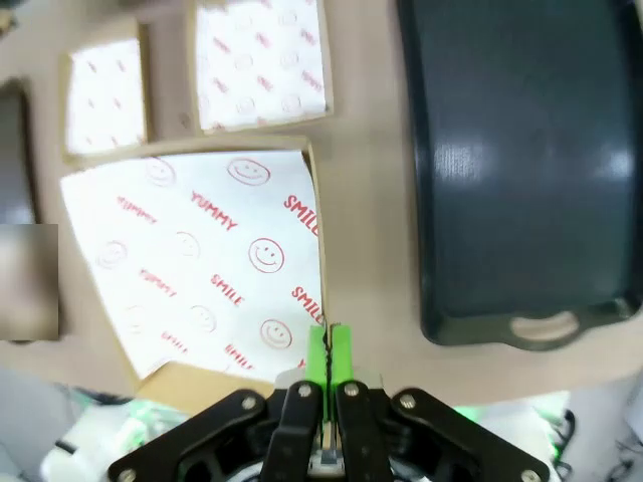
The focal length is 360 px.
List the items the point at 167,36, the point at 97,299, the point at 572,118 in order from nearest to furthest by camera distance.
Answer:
1. the point at 572,118
2. the point at 167,36
3. the point at 97,299

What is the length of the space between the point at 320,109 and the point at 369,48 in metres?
0.076

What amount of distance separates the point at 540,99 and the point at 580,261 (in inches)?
6.98

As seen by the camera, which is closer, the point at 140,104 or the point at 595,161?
the point at 595,161

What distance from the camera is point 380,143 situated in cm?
32.8

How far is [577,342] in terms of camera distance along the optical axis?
1.174 ft

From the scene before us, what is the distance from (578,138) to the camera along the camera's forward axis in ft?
0.962

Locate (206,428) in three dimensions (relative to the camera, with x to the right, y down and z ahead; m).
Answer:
(-0.031, 0.047, 0.085)

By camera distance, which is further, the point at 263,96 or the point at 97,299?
the point at 97,299

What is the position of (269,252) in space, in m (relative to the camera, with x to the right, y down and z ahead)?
(-0.022, 0.001, 0.149)

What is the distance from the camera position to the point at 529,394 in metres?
0.384

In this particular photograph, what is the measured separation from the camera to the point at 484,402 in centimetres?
39.4

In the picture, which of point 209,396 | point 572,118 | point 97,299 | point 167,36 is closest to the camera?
point 209,396

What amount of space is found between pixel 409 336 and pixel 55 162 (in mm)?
488

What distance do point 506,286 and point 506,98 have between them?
0.621 feet

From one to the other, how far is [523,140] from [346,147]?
17.4 centimetres

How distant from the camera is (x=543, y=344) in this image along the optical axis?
32.8 cm

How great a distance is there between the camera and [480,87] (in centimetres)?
29.5

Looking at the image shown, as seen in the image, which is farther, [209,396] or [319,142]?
[319,142]

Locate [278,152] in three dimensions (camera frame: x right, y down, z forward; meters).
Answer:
(-0.017, -0.037, 0.133)

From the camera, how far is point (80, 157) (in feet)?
1.205

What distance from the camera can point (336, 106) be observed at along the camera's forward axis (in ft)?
1.058

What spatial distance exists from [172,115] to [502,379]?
1.570 ft
